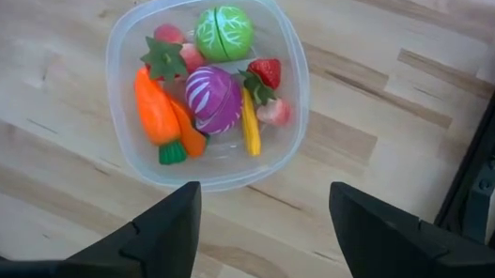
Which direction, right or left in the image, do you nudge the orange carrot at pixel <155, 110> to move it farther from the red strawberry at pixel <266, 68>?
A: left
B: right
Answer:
A
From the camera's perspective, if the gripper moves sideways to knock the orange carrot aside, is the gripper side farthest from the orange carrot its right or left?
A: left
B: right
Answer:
B
